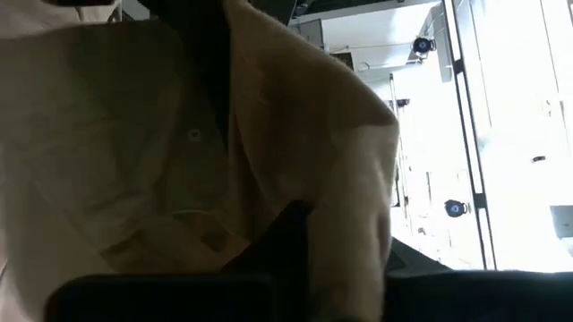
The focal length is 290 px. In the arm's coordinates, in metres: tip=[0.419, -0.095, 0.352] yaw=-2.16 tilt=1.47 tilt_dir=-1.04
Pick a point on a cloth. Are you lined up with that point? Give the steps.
Cloth: pixel (134, 199)
Where the gripper would land if lowered straight down: (2, 252)
Offset right in the picture ≈ 0.017 m
Offset up in the picture ≈ 0.034 m
Picture right, in the arm's axes = (cos(yaw), sin(yaw)) = (cos(-2.16), sin(-2.16)) = (-0.556, -0.831)
Picture up, in the arm's axes = (-sin(yaw), cos(yaw)) = (0.831, -0.556)
Move = offset right * picture right + offset up * picture up = 0.017 * (-0.556, -0.831) + 0.034 * (0.831, -0.556) = (0.019, -0.033) m
New position = tip + move = (0.419, -0.095) + (0.019, -0.033) = (0.438, -0.128) m
Distance to move = sqrt(0.019^2 + (-0.033)^2) = 0.038 m
Lined up (within 0.02 m)? 0.038 >= 0.02, so no
